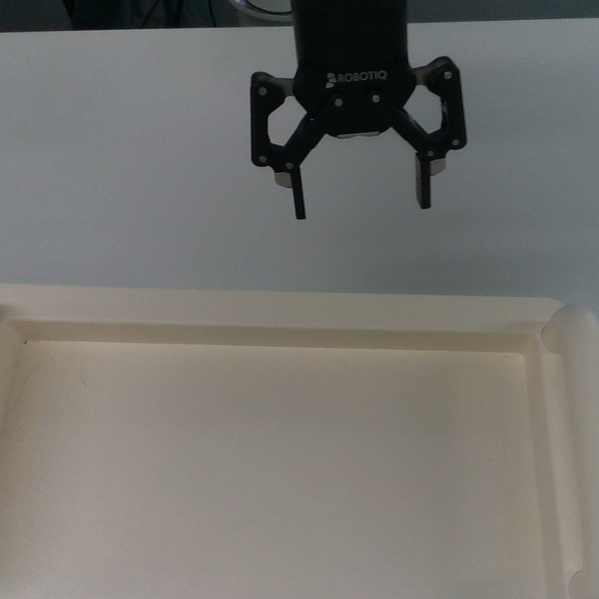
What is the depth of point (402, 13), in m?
0.465
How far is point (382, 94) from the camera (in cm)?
49.1
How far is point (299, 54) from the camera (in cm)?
48.0
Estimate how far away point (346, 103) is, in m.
0.500
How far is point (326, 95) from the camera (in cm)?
49.7
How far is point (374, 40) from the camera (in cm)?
45.8
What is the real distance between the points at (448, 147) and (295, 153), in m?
0.108
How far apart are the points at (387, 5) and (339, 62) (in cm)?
4.5
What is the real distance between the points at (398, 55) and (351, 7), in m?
0.047
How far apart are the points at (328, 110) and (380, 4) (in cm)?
7.6
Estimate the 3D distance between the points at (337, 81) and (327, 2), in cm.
5.8
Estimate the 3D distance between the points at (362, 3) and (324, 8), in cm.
2.3
